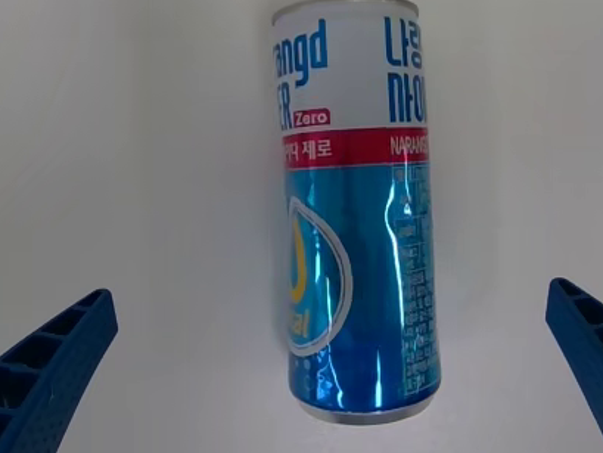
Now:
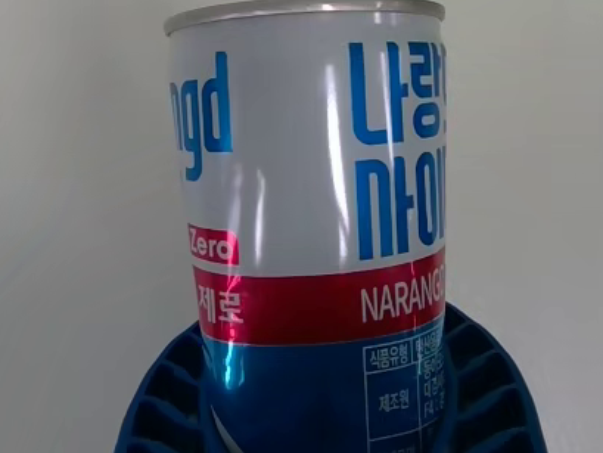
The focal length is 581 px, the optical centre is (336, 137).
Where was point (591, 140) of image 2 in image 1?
[575, 18]
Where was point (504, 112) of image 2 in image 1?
out of view
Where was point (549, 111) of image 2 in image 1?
out of view
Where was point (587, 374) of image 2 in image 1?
[537, 182]
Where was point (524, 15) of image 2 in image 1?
out of view
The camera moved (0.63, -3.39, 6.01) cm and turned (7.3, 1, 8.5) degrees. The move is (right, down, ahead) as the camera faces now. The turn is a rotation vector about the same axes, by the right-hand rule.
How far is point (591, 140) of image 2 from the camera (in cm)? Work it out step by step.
Match in image 1: (575, 18)
Lens distortion: small
With the camera's turn undone = (575, 18) rotated by (-7.3, -1, -8.5) degrees = (544, 62)
Parallax in y = 62 - 140 = -78 px
Pixels from centre = 62 - 137 = -75 px
Depth = (focal length · move down - pixels from centre · move ahead) / parallax = (581 · (-3.39) - (-75) · 6.01) / (-78) = (-1969.59 - (-450.75)) / (-78) = -1518.84 / (-78) = 19.5 cm
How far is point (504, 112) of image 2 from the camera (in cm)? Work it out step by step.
Match in image 1: out of view, so can't triangulate
Depth by eye ≈ 18.9 cm
